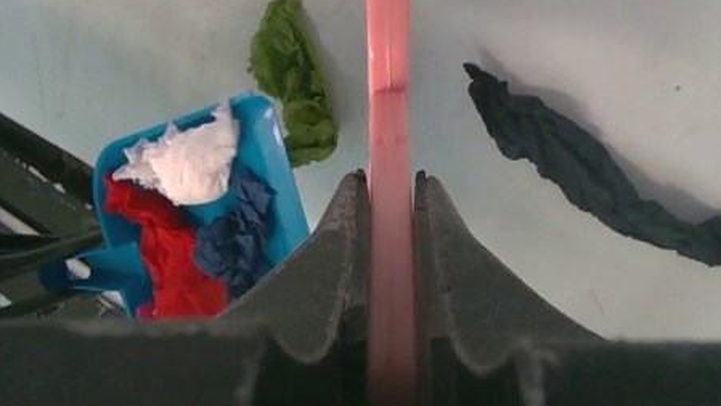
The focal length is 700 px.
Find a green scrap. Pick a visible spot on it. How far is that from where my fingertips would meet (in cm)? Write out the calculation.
Where the fingertips would meet: at (395, 188), depth ≈ 14.9 cm
Green scrap: at (285, 64), depth ≈ 37.4 cm
Forward = object depth - fingertip depth = 37.4 - 14.9 = 22.5 cm
Right of the fingertips ≈ -6.2 cm
Down from the fingertips ≈ -4.1 cm
Total distance = √(forward² + right² + down²) = √(22.5² + (-6.2)² + (-4.1)²) = 23.7 cm
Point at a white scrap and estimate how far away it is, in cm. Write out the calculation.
Position in the image: (177, 166)
Edges: (167, 130), (199, 202)
Span in the image = √((199 - 167)² + (202 - 130)²) = 79 px
Actual span ≈ 3.1 cm
Depth = focal length · actual span / span in the image = 700 · 3.1 / 79 = 27.5 cm
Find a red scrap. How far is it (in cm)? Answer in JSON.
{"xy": [185, 292], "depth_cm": 29.3}
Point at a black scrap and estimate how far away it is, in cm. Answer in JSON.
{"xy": [535, 133], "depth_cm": 32.1}
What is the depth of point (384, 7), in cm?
14.1
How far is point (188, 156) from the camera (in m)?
0.27
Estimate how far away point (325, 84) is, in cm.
37.3
